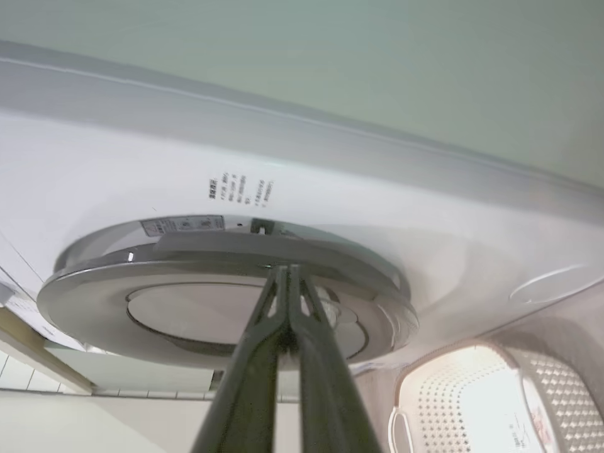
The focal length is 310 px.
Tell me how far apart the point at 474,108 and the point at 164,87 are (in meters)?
0.22

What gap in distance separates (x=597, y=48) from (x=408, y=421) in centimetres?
63.0

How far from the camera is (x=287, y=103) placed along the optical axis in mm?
223

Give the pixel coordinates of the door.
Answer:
(92, 302)

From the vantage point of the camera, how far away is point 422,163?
0.850 ft

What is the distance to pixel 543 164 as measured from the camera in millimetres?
275

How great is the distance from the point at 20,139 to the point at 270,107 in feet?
0.60

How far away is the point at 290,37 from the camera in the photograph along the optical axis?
0.19 meters

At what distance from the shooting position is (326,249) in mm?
278

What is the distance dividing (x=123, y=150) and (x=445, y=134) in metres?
0.24

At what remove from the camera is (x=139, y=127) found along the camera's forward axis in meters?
0.21

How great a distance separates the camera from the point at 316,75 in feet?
0.68

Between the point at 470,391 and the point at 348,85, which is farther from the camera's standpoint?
the point at 470,391

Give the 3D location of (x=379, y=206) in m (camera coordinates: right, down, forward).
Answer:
(0.067, -0.017, 0.271)

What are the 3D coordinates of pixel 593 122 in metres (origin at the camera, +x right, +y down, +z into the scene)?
(0.223, -0.080, 0.241)

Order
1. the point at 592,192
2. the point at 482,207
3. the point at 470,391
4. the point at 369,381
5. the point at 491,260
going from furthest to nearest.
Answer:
1. the point at 369,381
2. the point at 470,391
3. the point at 491,260
4. the point at 592,192
5. the point at 482,207

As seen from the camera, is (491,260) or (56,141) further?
(491,260)

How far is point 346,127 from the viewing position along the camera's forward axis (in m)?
0.24
